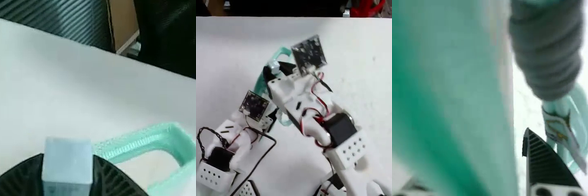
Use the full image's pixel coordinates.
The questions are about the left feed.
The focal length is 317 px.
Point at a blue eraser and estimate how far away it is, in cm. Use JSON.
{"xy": [66, 169], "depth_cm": 12.3}
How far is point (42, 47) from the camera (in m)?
0.56
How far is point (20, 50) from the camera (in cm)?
55.7
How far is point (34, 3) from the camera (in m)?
0.96
